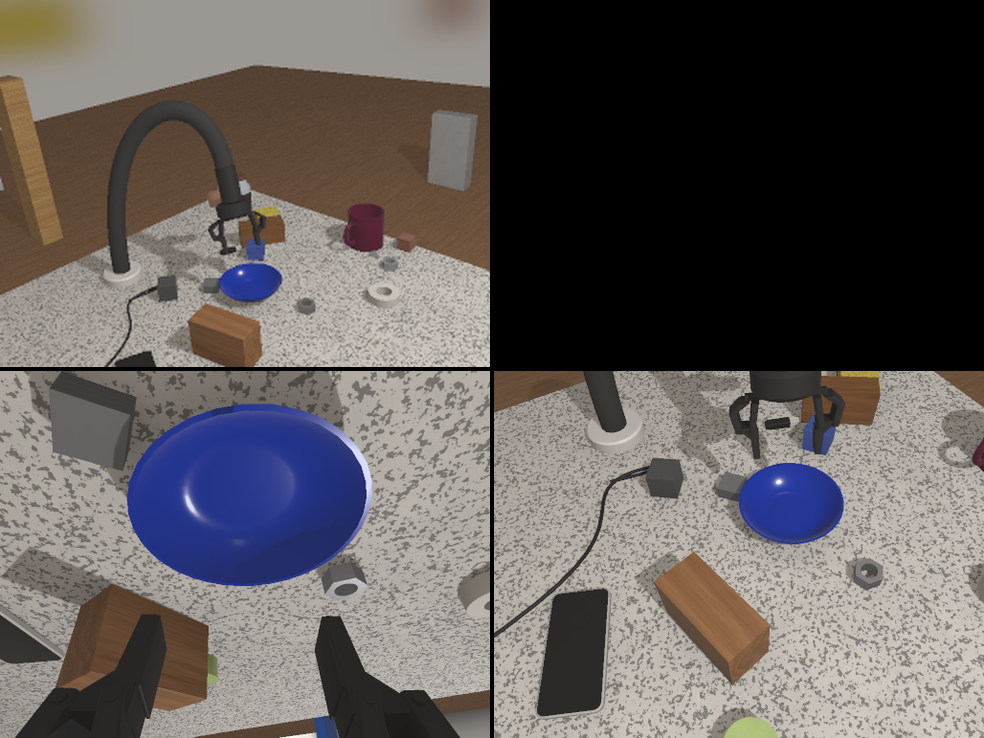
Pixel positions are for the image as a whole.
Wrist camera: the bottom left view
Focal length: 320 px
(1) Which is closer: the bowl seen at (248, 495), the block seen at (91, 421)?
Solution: The block
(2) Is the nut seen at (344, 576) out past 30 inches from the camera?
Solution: No
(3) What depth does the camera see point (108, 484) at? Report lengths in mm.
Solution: Around 200 millimeters
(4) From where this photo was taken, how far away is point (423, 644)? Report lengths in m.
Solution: Around 0.431 meters
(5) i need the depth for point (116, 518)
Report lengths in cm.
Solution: Around 22.3 centimeters
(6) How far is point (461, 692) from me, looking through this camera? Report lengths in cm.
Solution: Around 63.4 centimeters
